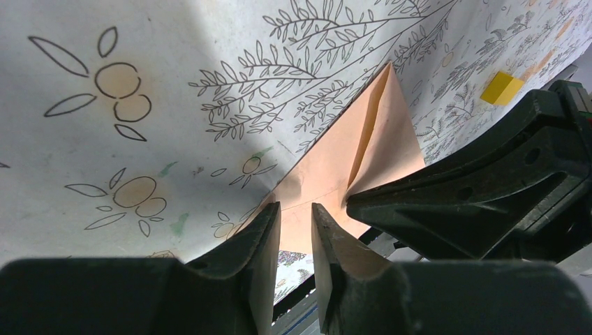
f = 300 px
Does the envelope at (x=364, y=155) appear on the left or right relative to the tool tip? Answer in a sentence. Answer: To bring the tool in line with the envelope at (x=364, y=155), nudge it right.
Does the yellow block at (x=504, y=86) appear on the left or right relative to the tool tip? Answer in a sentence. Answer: To bring the tool in line with the yellow block at (x=504, y=86), nudge it right.
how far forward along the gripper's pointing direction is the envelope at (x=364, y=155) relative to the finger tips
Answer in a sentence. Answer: In the gripper's forward direction, the gap from the tips to the envelope at (x=364, y=155) measures 3.9cm.
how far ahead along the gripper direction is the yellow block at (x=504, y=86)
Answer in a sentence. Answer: In the gripper's forward direction, the gap from the tips to the yellow block at (x=504, y=86) measures 12.7cm.
